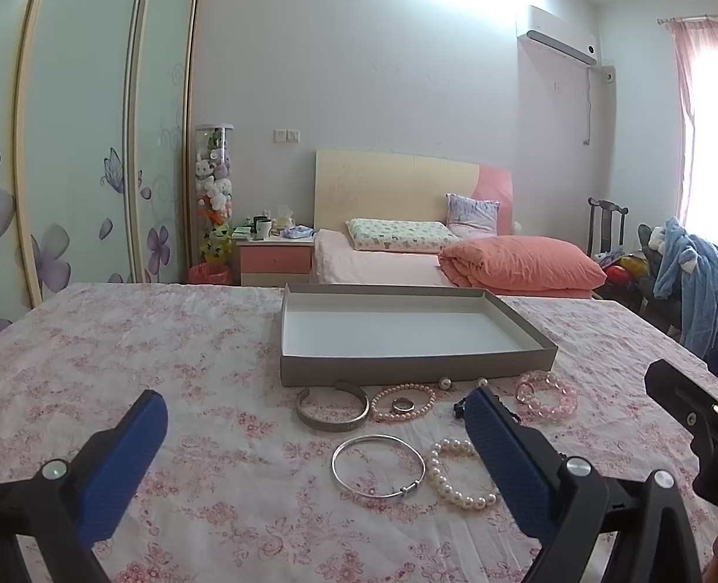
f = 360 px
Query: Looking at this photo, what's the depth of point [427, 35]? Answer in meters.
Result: roughly 2.101 m
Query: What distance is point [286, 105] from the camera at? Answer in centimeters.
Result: roughly 214.2 cm
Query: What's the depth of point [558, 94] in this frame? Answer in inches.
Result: roughly 94.1 in
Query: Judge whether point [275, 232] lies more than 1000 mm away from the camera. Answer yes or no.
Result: yes
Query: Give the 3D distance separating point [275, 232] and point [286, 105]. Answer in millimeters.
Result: roughly 877 mm
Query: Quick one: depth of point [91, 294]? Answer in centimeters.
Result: roughly 49.4 cm
